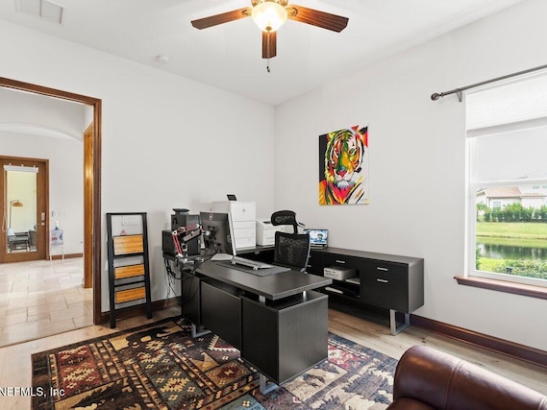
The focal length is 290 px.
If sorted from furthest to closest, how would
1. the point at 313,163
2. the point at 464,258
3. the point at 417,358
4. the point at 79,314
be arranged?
the point at 313,163, the point at 79,314, the point at 464,258, the point at 417,358

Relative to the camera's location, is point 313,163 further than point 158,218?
Yes

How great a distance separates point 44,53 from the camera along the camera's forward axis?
2.75 meters

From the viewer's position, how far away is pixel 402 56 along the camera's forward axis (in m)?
3.18

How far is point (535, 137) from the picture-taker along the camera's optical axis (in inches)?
97.6

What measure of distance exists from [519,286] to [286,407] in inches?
84.9

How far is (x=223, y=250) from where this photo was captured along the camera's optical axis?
2.57m

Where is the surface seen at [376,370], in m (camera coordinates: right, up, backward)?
(0.80, -1.29, -2.27)

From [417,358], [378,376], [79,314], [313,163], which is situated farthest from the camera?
[313,163]

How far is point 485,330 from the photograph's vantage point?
103 inches

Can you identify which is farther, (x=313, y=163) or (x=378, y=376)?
(x=313, y=163)

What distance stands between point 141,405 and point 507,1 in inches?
161

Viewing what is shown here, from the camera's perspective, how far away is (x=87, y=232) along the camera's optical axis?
4.19m

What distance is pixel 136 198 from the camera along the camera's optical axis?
3332 millimetres

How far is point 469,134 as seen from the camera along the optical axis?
2.77m

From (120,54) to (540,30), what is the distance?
3924 mm

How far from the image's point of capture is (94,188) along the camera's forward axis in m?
3.08

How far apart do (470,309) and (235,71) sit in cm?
360

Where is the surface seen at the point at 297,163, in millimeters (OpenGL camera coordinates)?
(362, 631, -4398)

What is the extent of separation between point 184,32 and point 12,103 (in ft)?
11.9

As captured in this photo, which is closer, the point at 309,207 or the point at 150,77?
the point at 150,77

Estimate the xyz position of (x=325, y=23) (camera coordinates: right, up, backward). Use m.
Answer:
(0.36, 1.26, -2.01)

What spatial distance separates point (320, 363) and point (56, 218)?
7.01 m
